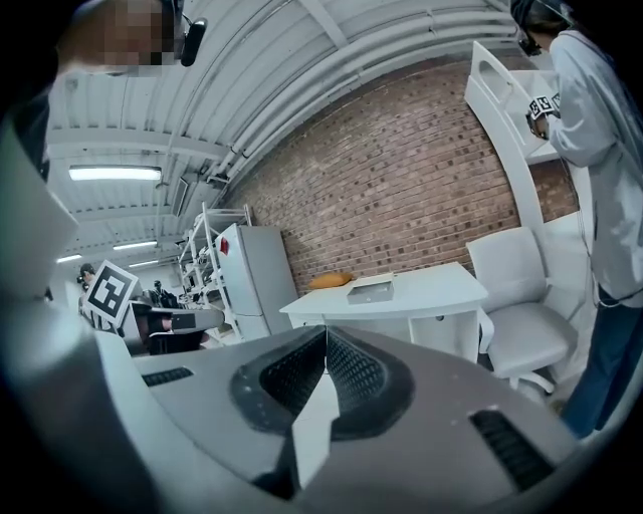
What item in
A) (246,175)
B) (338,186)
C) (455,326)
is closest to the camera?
(455,326)

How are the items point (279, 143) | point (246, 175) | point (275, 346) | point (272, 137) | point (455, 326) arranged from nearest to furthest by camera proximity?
point (275, 346) < point (455, 326) < point (272, 137) < point (279, 143) < point (246, 175)

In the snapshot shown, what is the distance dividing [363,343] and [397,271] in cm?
121.6

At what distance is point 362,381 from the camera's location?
6.4 cm

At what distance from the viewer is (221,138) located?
1554 millimetres

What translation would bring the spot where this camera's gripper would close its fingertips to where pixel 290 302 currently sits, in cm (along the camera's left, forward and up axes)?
(34.3, 146.0, -46.7)

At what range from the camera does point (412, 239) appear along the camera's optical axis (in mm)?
1055

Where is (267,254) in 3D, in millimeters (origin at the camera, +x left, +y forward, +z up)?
(557, 1465, -2)

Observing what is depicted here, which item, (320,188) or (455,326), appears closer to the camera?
(455,326)

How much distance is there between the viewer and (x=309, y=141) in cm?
138.7

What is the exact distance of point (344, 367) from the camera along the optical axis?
0.080 meters

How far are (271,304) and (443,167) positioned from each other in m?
1.833

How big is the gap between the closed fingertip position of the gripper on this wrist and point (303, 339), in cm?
2.2

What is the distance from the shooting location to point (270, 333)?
1252 mm

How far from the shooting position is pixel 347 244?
135.0 centimetres

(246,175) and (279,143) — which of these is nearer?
(279,143)

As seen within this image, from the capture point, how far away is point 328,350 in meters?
0.098

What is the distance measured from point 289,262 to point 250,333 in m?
0.894

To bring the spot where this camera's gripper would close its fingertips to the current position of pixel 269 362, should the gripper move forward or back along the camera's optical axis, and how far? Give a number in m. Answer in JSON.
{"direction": "back", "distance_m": 0.048}

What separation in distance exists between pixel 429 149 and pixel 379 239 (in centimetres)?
81.8

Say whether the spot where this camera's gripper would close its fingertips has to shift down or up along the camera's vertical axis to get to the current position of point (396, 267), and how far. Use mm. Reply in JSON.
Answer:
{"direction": "down", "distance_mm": 53}

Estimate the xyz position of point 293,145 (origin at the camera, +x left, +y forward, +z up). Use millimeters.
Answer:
(339, 1503, 1252)

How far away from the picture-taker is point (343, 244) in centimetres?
137.0

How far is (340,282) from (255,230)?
941 mm

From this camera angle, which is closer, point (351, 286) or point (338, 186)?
point (351, 286)

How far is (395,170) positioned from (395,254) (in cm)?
66.8

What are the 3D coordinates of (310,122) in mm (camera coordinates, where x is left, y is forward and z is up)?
(137, 1346, 1430)
